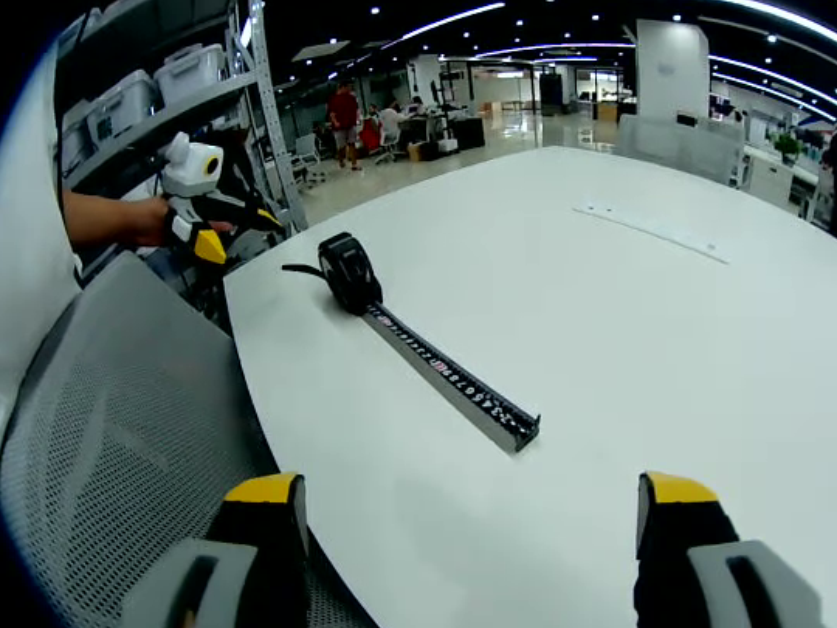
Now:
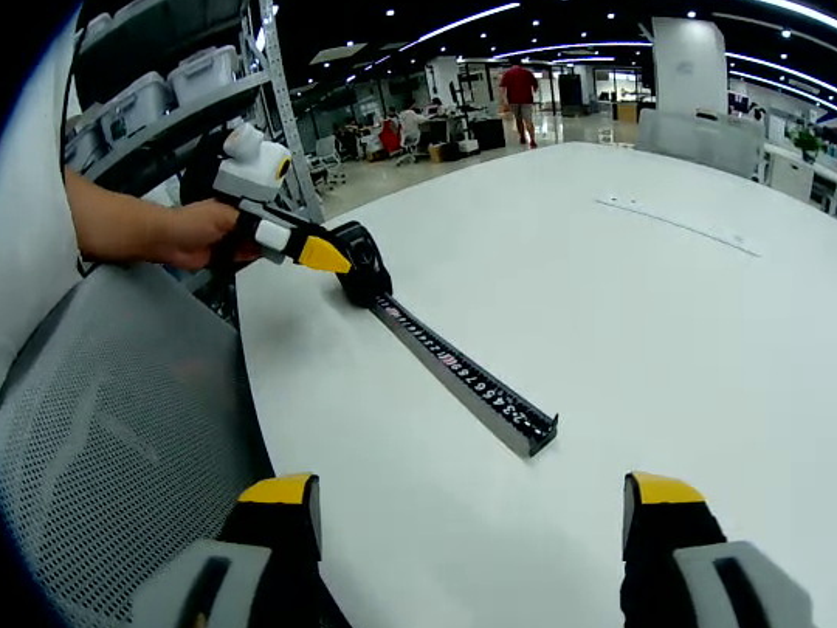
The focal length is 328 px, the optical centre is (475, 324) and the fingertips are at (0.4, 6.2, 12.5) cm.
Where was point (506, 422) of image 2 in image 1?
[494, 422]
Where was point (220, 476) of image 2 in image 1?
[230, 480]
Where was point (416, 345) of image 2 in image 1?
[408, 352]
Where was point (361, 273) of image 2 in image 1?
[354, 284]
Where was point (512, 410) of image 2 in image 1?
[499, 411]
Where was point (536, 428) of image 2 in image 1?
[521, 427]
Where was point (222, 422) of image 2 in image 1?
[225, 428]
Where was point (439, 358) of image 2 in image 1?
[431, 365]
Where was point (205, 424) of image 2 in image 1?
[210, 431]
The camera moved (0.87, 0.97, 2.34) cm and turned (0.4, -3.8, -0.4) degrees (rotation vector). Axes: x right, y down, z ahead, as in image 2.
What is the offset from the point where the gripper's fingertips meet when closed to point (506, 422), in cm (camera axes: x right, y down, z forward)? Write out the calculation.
In image 1: (494, 422)
Lens distortion: small
Corrected for the turn = (494, 422) rotated by (-0.4, 3.8, 0.4) degrees = (515, 425)
Parallax in x = 515 - 506 = 9 px, too small to triangulate
Depth ≈ 20.1 cm
Right of the camera ≈ 2.0 cm
Down from the camera ≈ 6.2 cm
From the fingertips = (right, down, depth) - fingertips = (2.0, 6.2, 20.1) - (0.4, 6.2, 12.5) = (1.6, 0.0, 7.6) cm
Between the fingers? no
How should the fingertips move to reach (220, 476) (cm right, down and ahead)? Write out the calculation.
In image 1: (230, 480)
Lens distortion: too large to triangulate
Depth ≈ 16.3 cm
Right of the camera ≈ -18.2 cm
Down from the camera ≈ 10.9 cm
From the fingertips = (right, down, depth) - fingertips = (-18.2, 10.9, 16.3) - (0.4, 6.2, 12.5) = (-18.6, 4.7, 3.8) cm
Between the fingers? no
